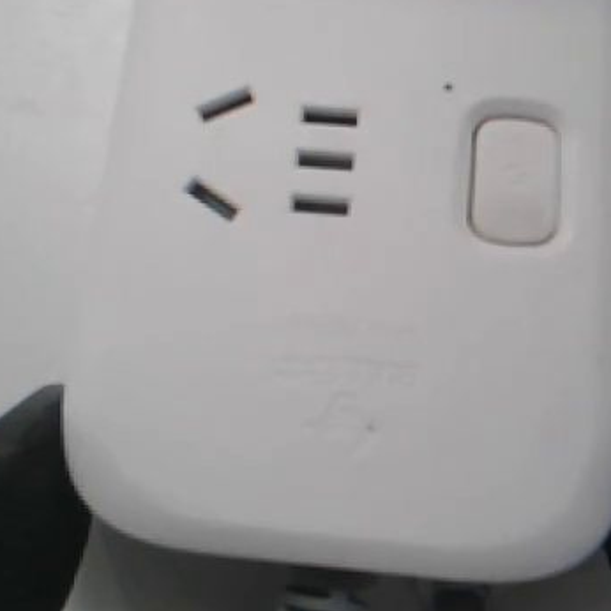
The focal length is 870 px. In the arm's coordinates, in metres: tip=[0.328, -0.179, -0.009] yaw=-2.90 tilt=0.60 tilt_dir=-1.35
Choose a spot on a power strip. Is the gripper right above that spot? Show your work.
Power strip: at (361, 306)
Going straight down, the gripper lands at: (351, 480)
Error right in the image: about 0.000 m
Error up in the image: about 0.023 m
Image right, in the arm's axes = (cos(yaw), sin(yaw)) = (cos(-2.90), sin(-2.90)) = (-0.971, -0.239)
Image up, in the arm's axes = (-sin(yaw), cos(yaw)) = (0.239, -0.971)
Move = error right * image right + error up * image up = 0.000 * (-0.971, -0.239) + 0.023 * (0.239, -0.971) = (0.005, -0.022) m
New position = tip + move = (0.328, -0.179) + (0.005, -0.022) = (0.333, -0.201) m
Distance to move = sqrt(0.005^2 + (-0.022)^2) = 0.023 m
Lined up (within 0.02 m)? 0.023 >= 0.02, so no
